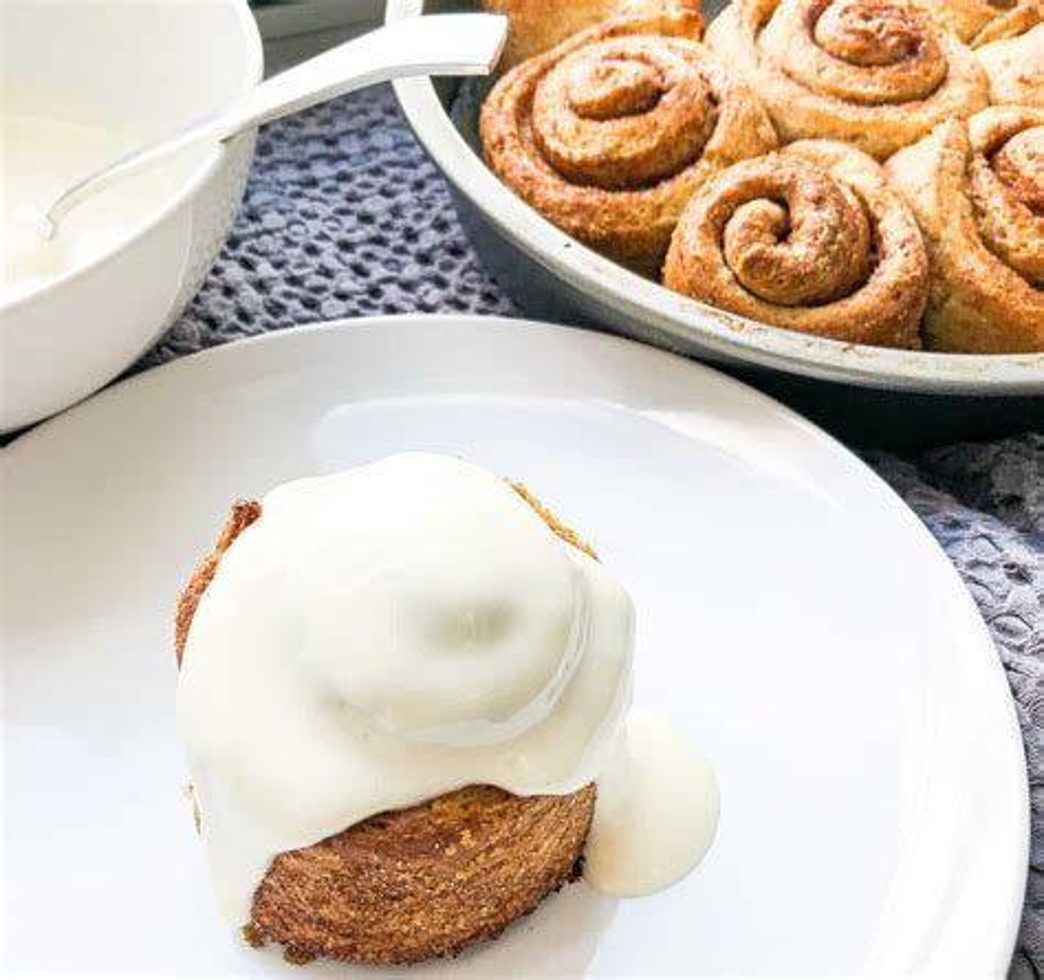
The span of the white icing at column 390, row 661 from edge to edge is 9 cm.
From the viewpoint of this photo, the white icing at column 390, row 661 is 45 cm away.
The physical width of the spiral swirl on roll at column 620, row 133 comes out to 7 cm.
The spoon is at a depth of 59 cm.
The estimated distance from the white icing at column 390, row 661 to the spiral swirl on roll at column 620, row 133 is 21 cm.
